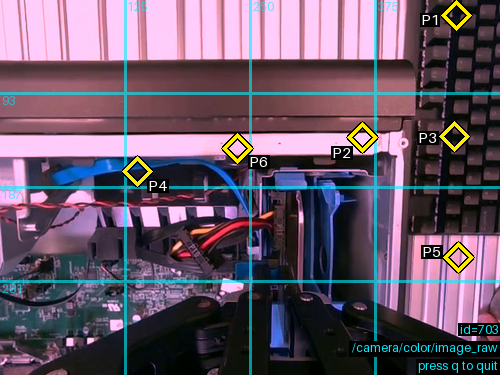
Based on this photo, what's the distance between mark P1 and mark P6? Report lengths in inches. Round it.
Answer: approx. 11 inches
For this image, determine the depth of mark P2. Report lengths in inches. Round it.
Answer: approx. 6 inches
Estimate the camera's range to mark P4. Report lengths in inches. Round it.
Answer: approx. 9 inches
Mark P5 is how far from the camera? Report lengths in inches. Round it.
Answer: approx. 13 inches
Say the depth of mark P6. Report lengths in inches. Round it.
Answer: approx. 6 inches
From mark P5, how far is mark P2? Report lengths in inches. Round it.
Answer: approx. 11 inches
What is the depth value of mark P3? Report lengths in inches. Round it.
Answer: approx. 11 inches
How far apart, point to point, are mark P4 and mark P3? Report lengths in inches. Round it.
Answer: approx. 11 inches
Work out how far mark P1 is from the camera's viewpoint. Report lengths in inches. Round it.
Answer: approx. 11 inches
